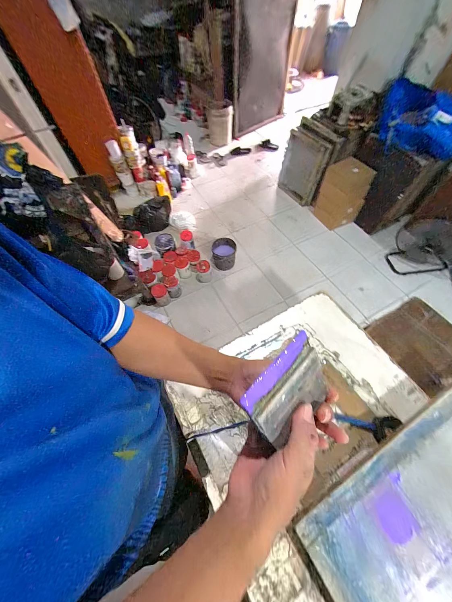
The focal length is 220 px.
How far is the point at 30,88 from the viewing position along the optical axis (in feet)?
5.35

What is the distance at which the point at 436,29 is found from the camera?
1483 millimetres

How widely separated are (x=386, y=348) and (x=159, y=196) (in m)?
2.17

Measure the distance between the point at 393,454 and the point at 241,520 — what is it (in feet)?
1.51

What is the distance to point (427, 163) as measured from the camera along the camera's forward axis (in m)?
1.74

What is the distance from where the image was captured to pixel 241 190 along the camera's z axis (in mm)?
2377

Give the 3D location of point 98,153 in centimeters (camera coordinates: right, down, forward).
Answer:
(-113.5, -131.5, 200.1)

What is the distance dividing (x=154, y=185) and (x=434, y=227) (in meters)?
2.39

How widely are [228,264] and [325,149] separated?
1.32 metres

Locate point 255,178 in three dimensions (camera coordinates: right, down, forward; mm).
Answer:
(333, -1375, 2520)

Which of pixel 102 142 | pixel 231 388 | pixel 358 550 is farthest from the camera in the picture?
pixel 102 142

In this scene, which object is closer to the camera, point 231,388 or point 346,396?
point 231,388

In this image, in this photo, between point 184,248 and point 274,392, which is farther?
point 184,248

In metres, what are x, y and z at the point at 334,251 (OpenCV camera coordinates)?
(0.958, -0.437, 1.969)

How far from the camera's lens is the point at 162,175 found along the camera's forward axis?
2.25 metres

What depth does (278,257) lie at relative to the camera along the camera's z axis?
1.92 metres

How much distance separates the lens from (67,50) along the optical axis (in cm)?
145.6

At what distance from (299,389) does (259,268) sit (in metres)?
1.66

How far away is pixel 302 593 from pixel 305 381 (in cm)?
51.0

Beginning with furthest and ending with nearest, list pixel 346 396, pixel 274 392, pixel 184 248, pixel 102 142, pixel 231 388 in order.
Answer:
pixel 102 142 → pixel 184 248 → pixel 346 396 → pixel 231 388 → pixel 274 392

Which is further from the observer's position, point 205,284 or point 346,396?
point 205,284

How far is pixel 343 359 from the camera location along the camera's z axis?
0.66m

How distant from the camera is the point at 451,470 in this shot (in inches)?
19.88
